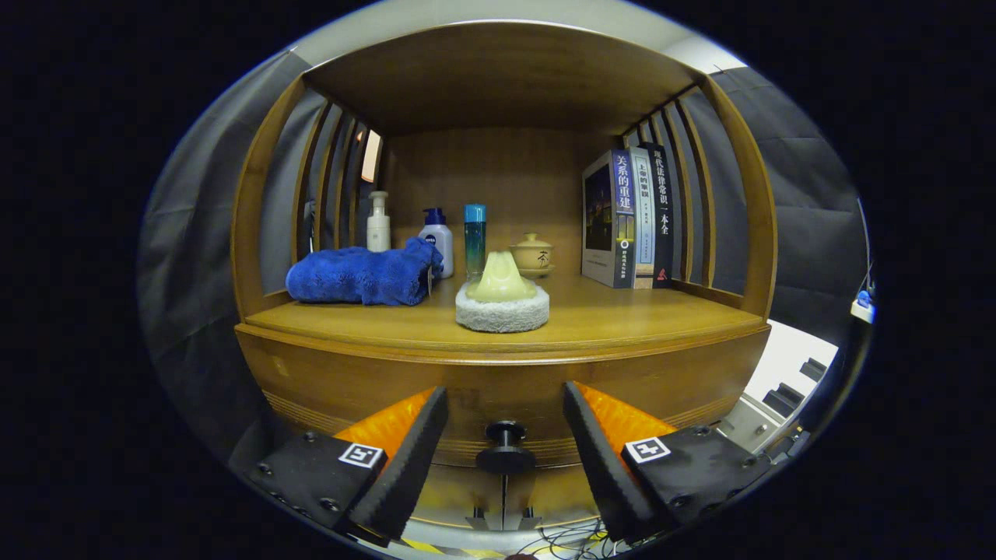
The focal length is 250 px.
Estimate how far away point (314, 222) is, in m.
0.287
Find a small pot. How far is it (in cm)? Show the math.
Position in the image: (531, 251)
Opposite edges: (510, 251), (552, 251)
Span in the image = 552 - 510 = 42 px
True span ≈ 7.2 cm
Depth = focal length · true span / span in the image = 250 · 7.2 / 42 = 42.9 cm
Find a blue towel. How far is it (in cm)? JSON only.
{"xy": [351, 274], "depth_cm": 22.3}
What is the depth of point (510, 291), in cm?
17.3
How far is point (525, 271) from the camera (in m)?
0.419
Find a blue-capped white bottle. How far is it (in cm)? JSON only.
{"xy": [437, 234], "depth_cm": 42.1}
